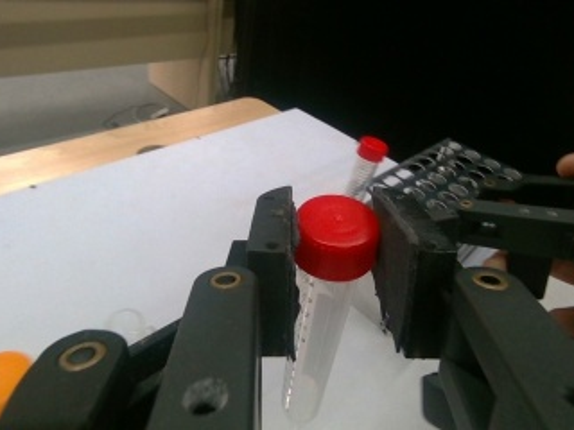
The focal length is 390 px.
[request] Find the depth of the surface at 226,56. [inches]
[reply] 73.1 inches, roughly.
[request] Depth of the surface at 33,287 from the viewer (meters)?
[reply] About 0.298 meters.
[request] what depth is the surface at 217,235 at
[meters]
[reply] 0.377 meters from the camera.
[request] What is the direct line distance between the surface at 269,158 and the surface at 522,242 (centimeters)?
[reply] Around 37.1 centimeters.
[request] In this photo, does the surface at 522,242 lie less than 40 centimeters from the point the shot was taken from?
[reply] Yes.
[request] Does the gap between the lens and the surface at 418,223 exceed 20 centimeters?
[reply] No.
